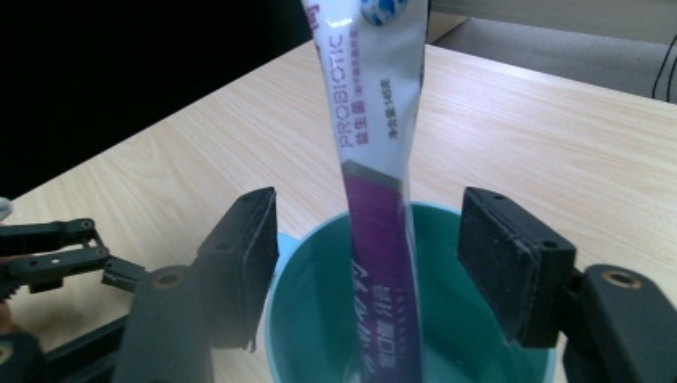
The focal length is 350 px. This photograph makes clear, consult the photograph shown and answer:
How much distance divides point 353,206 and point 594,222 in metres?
0.21

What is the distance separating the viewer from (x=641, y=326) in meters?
0.05

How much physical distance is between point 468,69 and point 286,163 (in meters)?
0.23

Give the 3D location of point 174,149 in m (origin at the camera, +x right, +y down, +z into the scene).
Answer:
(-0.180, -0.048, 0.383)

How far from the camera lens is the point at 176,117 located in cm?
43.3

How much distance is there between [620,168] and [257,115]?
13.47 inches

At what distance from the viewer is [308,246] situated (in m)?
0.14

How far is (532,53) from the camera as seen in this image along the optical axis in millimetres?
1631

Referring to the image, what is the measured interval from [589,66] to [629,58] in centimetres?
15.5

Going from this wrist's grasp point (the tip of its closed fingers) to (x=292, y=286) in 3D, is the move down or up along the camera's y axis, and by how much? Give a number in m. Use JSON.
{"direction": "down", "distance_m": 0.028}

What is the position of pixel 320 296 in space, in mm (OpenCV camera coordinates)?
(-7, 45, 149)

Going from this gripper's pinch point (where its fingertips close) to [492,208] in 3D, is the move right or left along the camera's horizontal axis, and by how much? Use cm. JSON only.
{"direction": "right", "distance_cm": 3.0}

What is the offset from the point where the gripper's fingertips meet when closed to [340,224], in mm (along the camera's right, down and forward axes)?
(-7, 5, 27)

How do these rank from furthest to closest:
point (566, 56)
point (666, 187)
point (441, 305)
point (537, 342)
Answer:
point (566, 56)
point (666, 187)
point (441, 305)
point (537, 342)

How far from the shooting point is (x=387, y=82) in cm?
9.3

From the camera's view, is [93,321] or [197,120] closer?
[93,321]

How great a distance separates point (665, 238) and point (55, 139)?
0.73m

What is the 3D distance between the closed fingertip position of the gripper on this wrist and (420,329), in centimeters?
4.8

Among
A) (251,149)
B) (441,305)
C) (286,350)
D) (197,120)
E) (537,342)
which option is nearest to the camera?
(537,342)

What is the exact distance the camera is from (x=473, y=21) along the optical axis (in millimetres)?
1959

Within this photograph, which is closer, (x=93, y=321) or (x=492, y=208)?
(x=492, y=208)

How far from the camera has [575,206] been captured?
0.24 metres

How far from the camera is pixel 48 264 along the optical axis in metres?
0.21

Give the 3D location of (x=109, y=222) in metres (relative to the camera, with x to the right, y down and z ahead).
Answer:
(-0.210, 0.028, 0.318)

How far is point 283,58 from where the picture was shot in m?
0.50

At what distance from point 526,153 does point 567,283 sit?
0.795 feet

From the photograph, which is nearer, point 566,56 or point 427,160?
point 427,160
